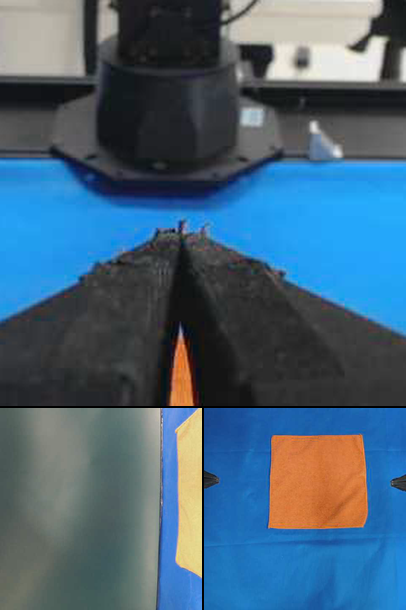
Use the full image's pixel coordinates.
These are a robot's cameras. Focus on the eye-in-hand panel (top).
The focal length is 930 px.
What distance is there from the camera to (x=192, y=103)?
78.1 centimetres

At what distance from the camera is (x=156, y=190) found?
0.811 meters

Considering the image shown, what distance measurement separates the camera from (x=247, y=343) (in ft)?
0.315

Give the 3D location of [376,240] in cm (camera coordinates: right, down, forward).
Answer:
(13.9, 3.0, 76.1)

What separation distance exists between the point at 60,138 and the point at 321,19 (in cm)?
75.0

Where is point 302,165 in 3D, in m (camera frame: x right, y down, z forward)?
(0.092, -0.034, 0.869)

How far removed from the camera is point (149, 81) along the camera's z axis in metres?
0.767

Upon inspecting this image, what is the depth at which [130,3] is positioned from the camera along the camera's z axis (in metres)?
0.749

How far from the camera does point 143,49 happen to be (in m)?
0.772

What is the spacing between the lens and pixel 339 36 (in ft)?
4.940

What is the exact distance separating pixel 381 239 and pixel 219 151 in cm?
16.3

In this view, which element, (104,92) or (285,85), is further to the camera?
(285,85)

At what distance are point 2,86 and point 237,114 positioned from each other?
0.910 ft

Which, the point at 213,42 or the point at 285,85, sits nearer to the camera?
the point at 213,42

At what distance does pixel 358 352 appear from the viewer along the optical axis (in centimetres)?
9.0

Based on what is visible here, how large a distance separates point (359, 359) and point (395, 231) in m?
0.700

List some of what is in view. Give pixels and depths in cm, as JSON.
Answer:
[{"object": "blue cloth", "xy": [391, 244], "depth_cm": 75.5}]
